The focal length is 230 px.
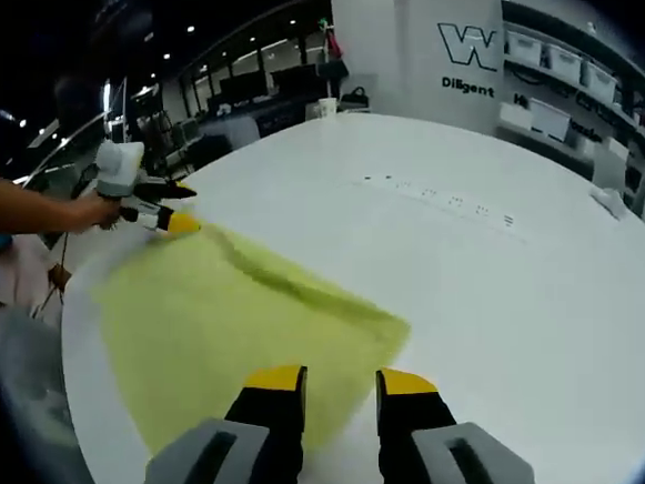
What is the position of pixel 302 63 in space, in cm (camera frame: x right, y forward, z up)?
(-35.0, 283.7, 275.4)

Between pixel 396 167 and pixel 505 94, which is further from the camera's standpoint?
pixel 505 94

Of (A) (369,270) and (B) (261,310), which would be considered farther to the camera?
(A) (369,270)

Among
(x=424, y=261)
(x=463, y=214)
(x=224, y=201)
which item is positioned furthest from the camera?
(x=224, y=201)

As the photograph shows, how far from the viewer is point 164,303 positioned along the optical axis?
217mm

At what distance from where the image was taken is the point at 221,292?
219 mm

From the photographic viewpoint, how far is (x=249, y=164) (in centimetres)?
51.3

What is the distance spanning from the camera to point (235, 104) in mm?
2272

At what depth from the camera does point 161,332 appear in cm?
18.8

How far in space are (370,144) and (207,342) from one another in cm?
51.1

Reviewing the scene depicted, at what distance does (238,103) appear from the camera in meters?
2.286

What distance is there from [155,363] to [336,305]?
0.187m

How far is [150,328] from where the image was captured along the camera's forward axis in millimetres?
193

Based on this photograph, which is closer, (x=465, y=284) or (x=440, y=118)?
(x=465, y=284)

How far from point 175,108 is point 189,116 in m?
0.479

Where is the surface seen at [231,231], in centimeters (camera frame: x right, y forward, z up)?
(-12.3, 30.1, 1.6)

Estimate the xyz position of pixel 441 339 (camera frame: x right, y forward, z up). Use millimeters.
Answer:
(92, 154, -75)

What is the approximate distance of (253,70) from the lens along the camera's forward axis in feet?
11.137

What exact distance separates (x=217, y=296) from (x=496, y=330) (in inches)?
10.38

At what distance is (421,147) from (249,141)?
1934 mm

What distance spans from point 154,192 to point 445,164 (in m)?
0.538

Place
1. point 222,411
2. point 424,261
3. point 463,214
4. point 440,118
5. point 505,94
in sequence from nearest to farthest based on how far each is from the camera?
point 222,411, point 424,261, point 463,214, point 505,94, point 440,118

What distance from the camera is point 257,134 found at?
191.9 cm
